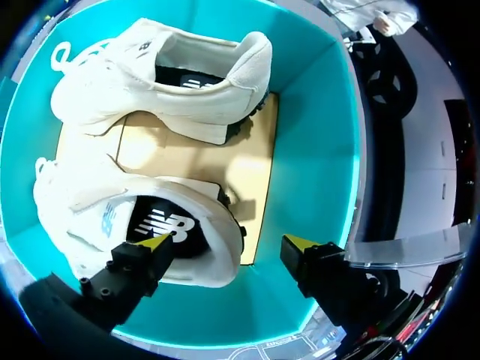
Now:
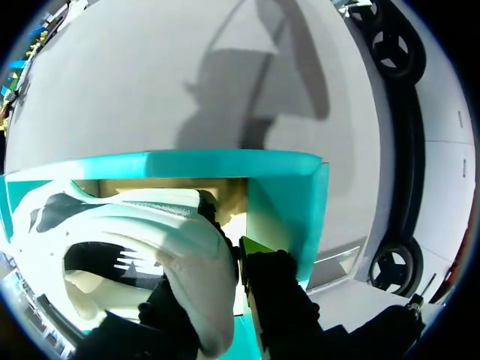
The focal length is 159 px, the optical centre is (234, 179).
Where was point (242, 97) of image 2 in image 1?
hidden
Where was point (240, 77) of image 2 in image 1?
hidden
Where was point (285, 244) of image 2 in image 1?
moved
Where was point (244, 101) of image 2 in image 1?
hidden
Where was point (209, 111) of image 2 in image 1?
hidden
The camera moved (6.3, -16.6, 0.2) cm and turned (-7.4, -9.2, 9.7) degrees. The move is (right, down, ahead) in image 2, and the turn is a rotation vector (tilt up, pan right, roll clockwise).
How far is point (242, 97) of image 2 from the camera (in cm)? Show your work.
Same point in image 1: hidden, so can't triangulate
Depth by eye ≈ 18.2 cm
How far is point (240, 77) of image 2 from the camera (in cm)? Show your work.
Same point in image 1: hidden, so can't triangulate
Depth by eye ≈ 17.8 cm
